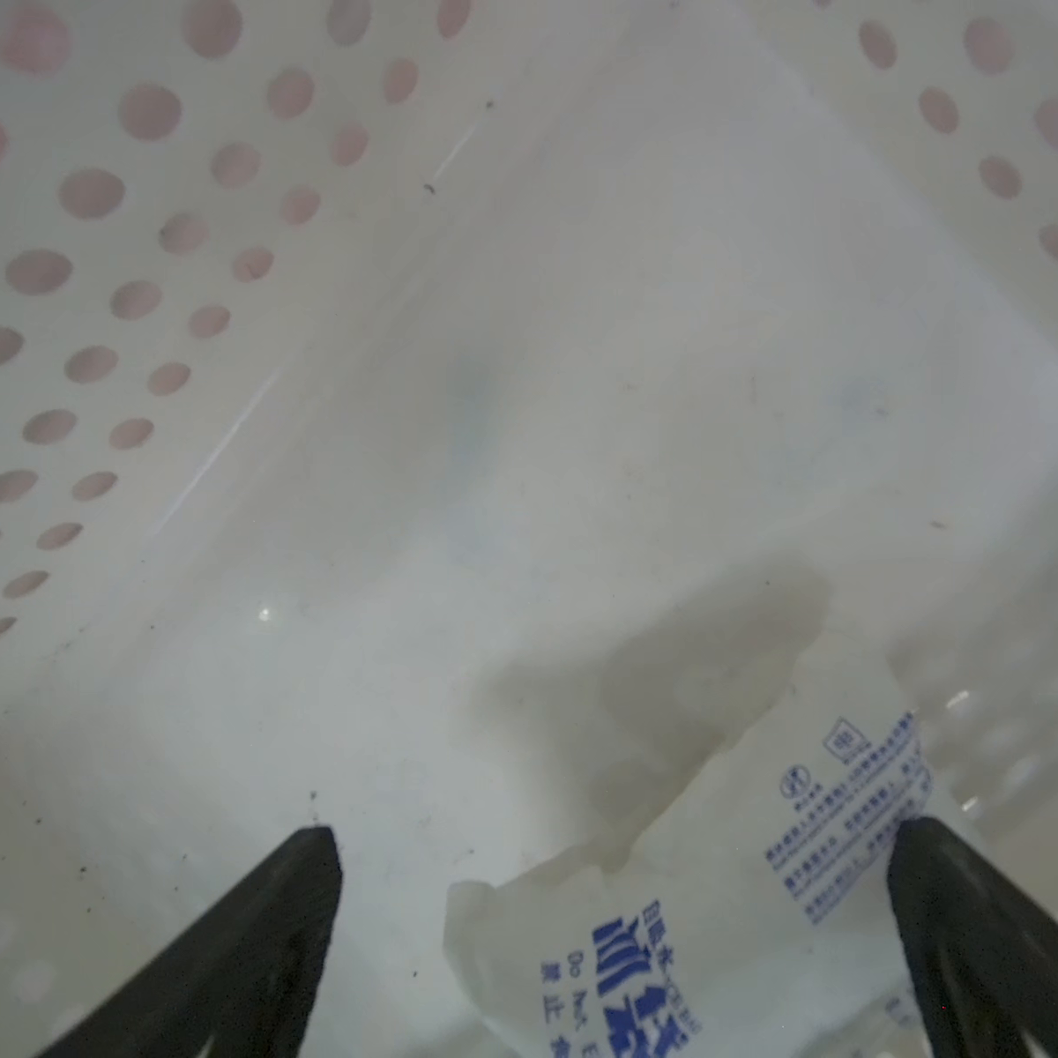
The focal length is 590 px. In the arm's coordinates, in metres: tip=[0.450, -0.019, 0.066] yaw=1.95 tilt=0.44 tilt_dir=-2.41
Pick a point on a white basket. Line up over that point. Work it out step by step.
White basket: at (378, 387)
Where the gripper would land: (643, 733)
Error right in the picture: about -0.063 m
Error up in the picture: about 0.077 m
Picture right, in the arm's axes = (cos(yaw), sin(yaw)) = (cos(1.95), sin(1.95)) = (-0.370, 0.929)
Picture up, in the arm's axes = (-sin(yaw), cos(yaw)) = (-0.929, -0.370)
Move = error right * picture right + error up * picture up = -0.063 * (-0.370, 0.929) + 0.077 * (-0.929, -0.370) = (-0.048, -0.087) m
Goal = tip + move = (0.450, -0.019) + (-0.048, -0.087) = (0.402, -0.106) m
Length of the move = sqrt((-0.048)^2 + (-0.087)^2) = 0.099 m
Lined up before moving (within 0.02 m)? 0.099 >= 0.02, so no
